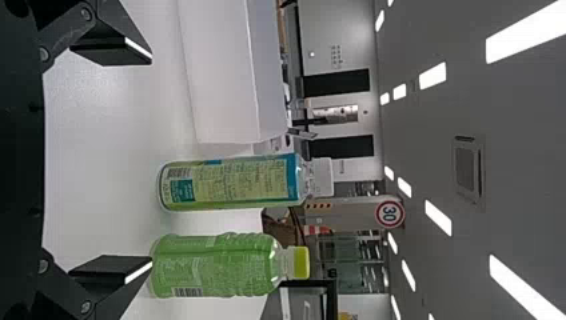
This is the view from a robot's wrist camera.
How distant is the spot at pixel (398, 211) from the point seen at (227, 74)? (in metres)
Around 4.73 metres.
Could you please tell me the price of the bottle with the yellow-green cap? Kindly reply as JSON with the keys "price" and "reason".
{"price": null, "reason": "The price can't be told from the photo."}
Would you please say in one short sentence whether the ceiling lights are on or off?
The ceiling lights are on.
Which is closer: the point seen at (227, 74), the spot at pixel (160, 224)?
The spot at pixel (160, 224).
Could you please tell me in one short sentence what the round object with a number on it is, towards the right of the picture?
It is a round sign with a red border and the number 30 on it.
